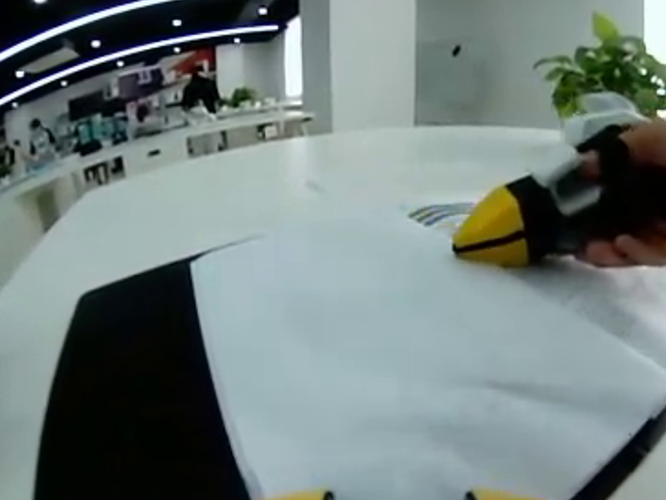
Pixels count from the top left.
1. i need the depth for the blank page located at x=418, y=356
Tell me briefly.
The depth is 17.3 centimeters.
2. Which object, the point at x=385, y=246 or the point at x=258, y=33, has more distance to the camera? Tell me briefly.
The point at x=258, y=33.
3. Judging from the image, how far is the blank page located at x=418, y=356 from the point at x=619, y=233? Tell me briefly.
I'd say 15.3 centimeters.
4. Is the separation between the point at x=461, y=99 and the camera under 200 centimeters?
no
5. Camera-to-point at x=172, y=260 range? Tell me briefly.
I'd estimate 32.7 centimeters.
